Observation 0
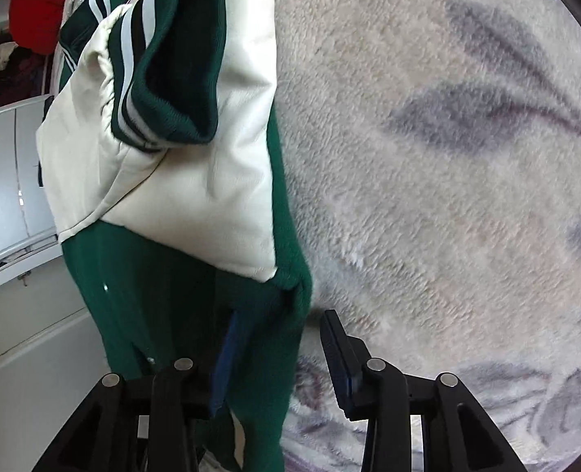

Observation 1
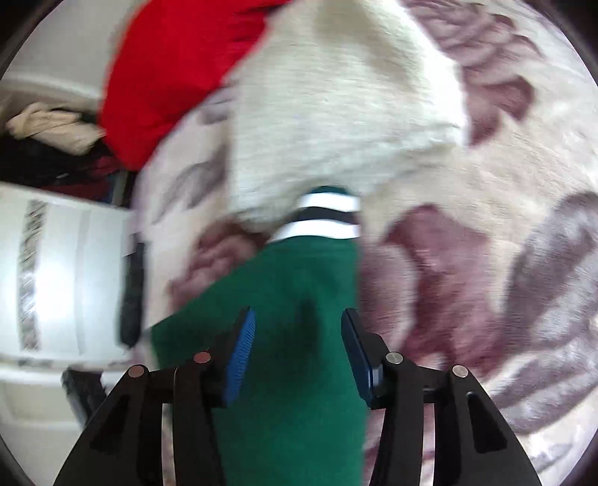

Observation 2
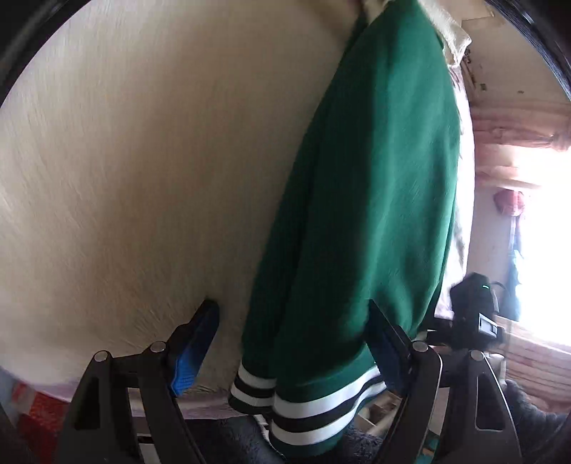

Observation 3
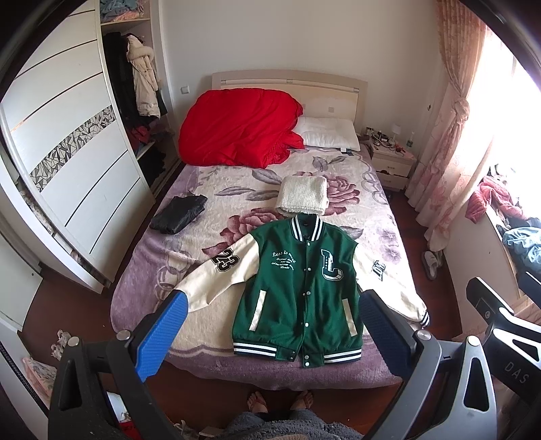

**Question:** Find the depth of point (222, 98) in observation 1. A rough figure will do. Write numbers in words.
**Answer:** four hundred forty-seven millimetres

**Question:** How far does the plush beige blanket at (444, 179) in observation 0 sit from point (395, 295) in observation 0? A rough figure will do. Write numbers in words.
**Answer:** fifty-four millimetres

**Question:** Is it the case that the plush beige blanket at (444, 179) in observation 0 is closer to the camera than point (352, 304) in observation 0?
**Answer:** yes

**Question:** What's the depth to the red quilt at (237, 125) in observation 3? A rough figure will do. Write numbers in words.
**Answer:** one thousand six hundred sixty-seven millimetres

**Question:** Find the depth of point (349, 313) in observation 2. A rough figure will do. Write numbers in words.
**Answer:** eighty-four millimetres

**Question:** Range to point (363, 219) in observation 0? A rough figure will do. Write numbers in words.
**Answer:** one hundred two millimetres

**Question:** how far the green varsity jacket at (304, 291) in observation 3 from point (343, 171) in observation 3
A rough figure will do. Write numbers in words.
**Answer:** one thousand one hundred eighty-five millimetres

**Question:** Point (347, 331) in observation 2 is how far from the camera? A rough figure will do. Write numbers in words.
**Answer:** eighty-five millimetres

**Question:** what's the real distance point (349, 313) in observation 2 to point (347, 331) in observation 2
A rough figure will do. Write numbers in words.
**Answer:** eight millimetres

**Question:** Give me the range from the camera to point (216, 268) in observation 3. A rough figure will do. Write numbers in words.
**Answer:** one thousand seventy-eight millimetres

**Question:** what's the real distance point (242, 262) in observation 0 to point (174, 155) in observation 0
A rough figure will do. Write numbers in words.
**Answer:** sixty-one millimetres

